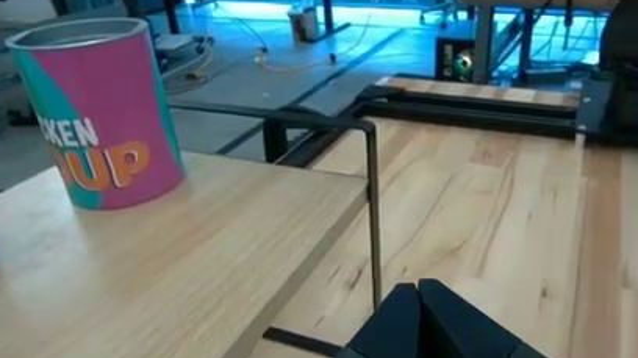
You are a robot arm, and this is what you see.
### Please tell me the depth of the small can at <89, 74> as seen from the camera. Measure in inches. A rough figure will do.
~9 in

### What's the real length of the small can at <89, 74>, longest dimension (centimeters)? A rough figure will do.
~10 cm

